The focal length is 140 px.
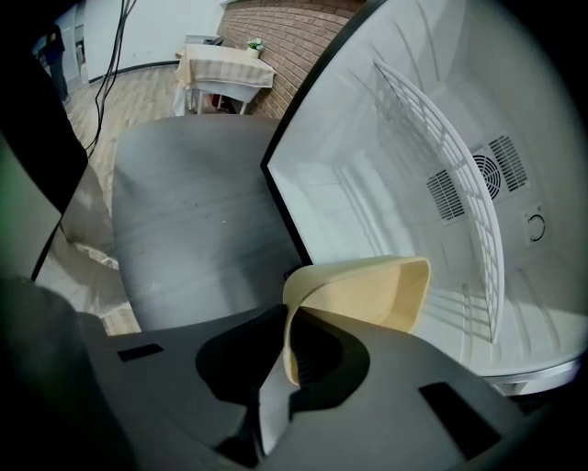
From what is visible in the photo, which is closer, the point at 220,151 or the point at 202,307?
the point at 202,307

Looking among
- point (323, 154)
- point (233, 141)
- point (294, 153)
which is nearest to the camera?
point (294, 153)

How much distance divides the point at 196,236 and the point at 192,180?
106mm

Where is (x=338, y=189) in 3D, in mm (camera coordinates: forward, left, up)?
(298, -105, 106)

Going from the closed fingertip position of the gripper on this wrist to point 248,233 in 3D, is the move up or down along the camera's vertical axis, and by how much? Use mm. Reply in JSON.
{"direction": "up", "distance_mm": 57}

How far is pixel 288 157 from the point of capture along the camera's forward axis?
224 millimetres

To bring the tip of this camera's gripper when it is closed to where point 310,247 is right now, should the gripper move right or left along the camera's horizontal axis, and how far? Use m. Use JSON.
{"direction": "right", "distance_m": 0.034}

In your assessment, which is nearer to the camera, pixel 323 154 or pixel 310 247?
pixel 310 247

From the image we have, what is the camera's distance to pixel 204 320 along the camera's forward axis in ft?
0.527

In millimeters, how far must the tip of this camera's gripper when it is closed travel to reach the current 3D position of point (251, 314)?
128

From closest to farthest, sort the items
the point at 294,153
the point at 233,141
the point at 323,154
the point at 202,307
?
1. the point at 202,307
2. the point at 294,153
3. the point at 323,154
4. the point at 233,141

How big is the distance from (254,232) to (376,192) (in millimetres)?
281

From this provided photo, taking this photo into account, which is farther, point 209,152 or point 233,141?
point 233,141

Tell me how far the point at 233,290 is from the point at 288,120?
25.9cm

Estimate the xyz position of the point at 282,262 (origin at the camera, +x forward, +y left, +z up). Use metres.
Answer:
(0.246, 0.019, -0.049)

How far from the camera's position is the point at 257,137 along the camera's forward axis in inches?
12.37

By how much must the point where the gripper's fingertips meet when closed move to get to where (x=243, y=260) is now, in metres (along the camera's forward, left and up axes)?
(0.108, 0.072, 0.012)

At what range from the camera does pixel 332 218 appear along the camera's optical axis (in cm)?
25.8

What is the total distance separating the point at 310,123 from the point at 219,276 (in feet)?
0.857

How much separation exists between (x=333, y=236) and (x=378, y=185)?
170 mm

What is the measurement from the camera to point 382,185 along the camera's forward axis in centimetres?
26.9

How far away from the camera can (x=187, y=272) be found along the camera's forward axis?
0.555 ft

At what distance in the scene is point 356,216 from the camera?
0.978ft

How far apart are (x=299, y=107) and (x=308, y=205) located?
151mm

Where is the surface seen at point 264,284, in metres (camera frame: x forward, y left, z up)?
(0.219, 0.047, -0.082)

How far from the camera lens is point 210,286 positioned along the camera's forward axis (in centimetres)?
18.0

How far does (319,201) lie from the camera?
25.5 centimetres
